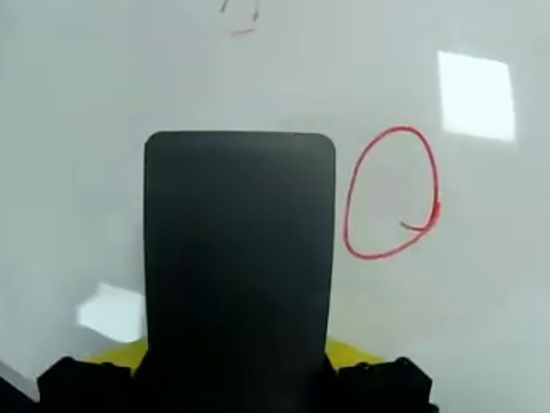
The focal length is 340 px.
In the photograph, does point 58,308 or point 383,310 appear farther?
point 58,308

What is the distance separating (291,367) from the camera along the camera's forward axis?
0.278 ft

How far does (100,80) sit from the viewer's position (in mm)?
147

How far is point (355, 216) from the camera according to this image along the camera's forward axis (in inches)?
5.06

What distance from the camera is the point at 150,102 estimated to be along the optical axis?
0.468 feet

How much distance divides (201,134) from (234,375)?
0.065m

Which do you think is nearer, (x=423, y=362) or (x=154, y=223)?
(x=154, y=223)

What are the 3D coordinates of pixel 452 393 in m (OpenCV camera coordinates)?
(0.083, 0.081, 0.118)

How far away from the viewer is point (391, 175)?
127 millimetres

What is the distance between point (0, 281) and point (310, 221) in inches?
7.67

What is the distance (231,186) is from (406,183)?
0.256ft

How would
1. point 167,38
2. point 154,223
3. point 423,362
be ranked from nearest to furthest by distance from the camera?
point 154,223 → point 423,362 → point 167,38

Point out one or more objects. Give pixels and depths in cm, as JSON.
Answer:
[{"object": "whiteboard", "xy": [92, 73], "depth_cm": 14.8}, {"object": "black eraser", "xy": [237, 262], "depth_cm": 8.1}]

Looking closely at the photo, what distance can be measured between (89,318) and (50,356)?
4.6cm

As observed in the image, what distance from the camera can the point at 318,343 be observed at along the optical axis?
85 mm

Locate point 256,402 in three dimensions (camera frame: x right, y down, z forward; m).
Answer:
(-0.004, 0.056, 0.084)

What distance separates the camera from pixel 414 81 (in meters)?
0.127

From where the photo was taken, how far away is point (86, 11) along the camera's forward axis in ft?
0.499
